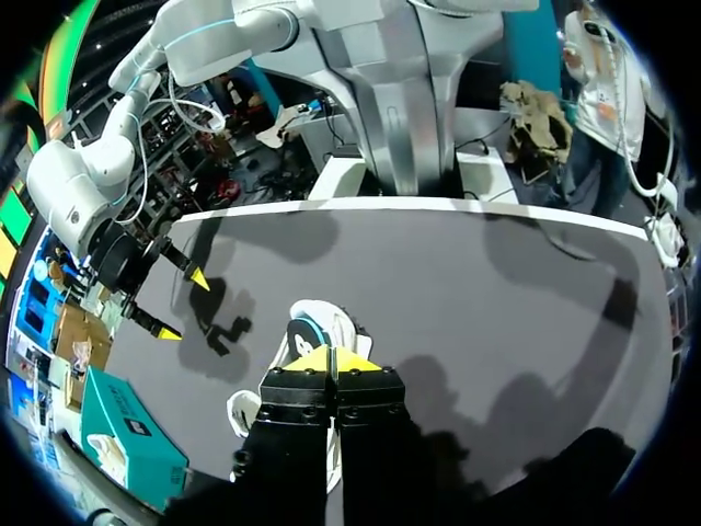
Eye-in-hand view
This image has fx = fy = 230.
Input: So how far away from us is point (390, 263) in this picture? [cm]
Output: 38.0
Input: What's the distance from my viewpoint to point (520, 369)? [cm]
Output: 21.9
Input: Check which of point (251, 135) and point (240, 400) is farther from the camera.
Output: point (251, 135)
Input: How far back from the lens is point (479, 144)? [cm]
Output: 82.7
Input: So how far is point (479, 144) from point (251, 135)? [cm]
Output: 367.4
